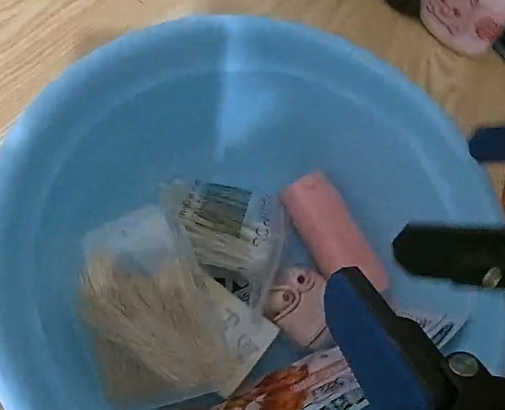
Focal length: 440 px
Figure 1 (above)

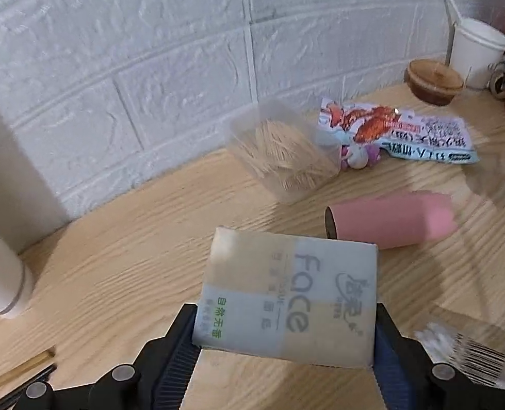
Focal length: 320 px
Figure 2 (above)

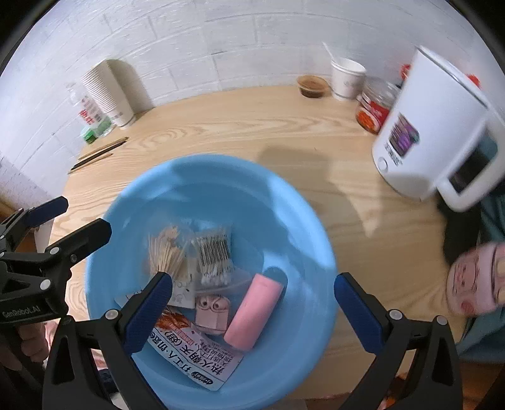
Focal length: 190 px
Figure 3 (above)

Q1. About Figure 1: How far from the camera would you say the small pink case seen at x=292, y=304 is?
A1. It's 24.5 centimetres away.

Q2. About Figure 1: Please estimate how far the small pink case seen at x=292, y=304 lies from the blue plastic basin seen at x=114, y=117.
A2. Best guess: 14.3 centimetres.

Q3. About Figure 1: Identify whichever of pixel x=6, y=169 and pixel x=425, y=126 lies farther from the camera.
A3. It would be pixel x=425, y=126.

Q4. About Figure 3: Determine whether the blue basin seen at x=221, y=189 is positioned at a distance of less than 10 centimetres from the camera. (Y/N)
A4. N.

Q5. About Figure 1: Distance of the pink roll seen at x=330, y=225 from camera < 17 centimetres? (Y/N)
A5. N.

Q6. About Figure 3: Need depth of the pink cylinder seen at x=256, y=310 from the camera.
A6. It's roughly 17.6 centimetres from the lens.

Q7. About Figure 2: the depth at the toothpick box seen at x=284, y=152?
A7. 26.0 centimetres or so.

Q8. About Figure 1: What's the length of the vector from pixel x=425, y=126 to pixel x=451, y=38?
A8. roughly 22.3 centimetres

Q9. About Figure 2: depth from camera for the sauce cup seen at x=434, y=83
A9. Depth: 29.2 centimetres.

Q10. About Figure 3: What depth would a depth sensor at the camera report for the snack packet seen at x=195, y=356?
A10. Close to 15.2 centimetres.

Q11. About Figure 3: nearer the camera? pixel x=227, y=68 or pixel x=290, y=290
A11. Pretty sure it's pixel x=290, y=290.

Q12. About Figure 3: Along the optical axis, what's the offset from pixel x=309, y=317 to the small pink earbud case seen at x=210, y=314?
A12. by 5.0 centimetres

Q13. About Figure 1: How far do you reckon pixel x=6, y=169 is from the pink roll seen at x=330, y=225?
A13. 17.5 centimetres or so.

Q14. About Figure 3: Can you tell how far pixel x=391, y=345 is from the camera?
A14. It's 4.5 centimetres away.

